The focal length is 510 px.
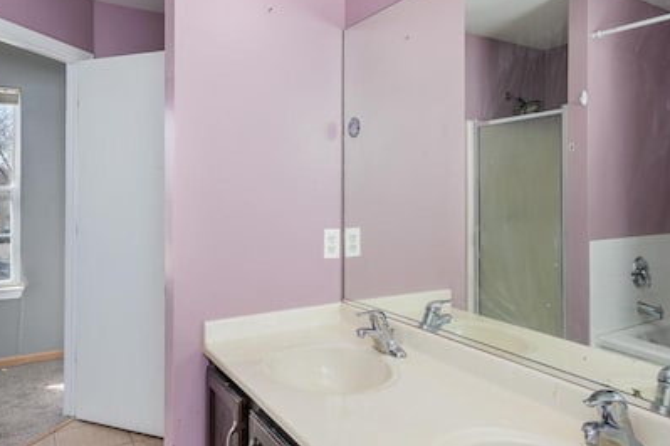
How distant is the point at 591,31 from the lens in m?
1.16

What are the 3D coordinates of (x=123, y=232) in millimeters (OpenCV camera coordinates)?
(-1098, 37, 2708)

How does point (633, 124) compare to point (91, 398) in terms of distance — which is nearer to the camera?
point (633, 124)

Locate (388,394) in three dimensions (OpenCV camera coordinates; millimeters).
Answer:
(134, 418, 1304)

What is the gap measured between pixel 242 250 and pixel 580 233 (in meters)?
1.07

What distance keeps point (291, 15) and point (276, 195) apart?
664 millimetres

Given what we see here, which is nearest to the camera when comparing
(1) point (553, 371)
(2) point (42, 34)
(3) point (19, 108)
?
(1) point (553, 371)

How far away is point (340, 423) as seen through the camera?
1155 mm

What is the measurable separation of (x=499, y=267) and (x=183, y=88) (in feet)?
3.72

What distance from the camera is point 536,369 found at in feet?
4.12

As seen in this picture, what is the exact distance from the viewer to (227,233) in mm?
1762

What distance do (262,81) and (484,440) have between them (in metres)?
1.30

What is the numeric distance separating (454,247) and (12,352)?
3.52 m

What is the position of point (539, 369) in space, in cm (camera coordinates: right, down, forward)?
(49, 35, 125)

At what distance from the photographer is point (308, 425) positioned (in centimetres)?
115

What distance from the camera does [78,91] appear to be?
8.99 ft

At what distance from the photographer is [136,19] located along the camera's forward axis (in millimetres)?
3173

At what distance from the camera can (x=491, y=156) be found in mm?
1488

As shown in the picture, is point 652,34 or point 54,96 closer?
point 652,34

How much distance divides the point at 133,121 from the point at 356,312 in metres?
1.59

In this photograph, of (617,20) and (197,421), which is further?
(197,421)

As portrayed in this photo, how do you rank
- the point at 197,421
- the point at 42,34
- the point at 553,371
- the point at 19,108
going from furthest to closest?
the point at 19,108 → the point at 42,34 → the point at 197,421 → the point at 553,371

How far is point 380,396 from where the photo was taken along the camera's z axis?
129 centimetres
